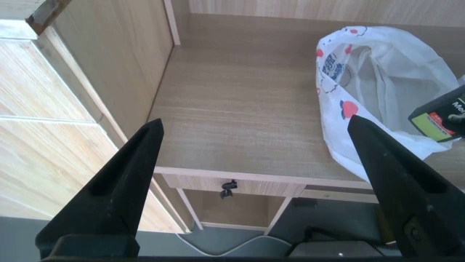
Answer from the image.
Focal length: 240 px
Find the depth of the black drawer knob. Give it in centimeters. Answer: About 44.8 cm.
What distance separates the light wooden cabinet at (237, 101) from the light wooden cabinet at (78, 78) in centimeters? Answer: About 28.5 cm.
